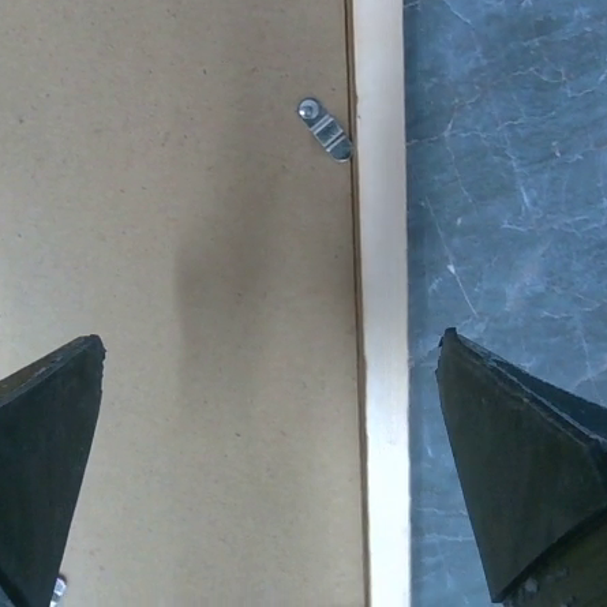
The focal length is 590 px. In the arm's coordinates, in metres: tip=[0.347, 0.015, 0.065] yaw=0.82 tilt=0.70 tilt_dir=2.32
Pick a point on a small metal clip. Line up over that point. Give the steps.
Small metal clip: pixel (315, 116)
Going straight down, the gripper lands at: (261, 299)
Gap right in the image ≈ 0.018 m
Gap up in the image ≈ 0.062 m
Image right, in the arm's axes = (cos(yaw), sin(yaw)) = (cos(0.82), sin(0.82)) = (0.682, 0.731)
Image up, in the arm's axes = (-sin(yaw), cos(yaw)) = (-0.731, 0.682)
Move = gap right × image right + gap up × image up = 0.018 × (0.682, 0.731) + 0.062 × (-0.731, 0.682) = (-0.033, 0.055) m
New position = tip + move = (0.347, 0.015) + (-0.033, 0.055) = (0.314, 0.070) m
Distance to move = √((-0.033)² + 0.055²) = 0.064 m
Lined up already (within 0.02 m)? 0.064 ≥ 0.02, so no
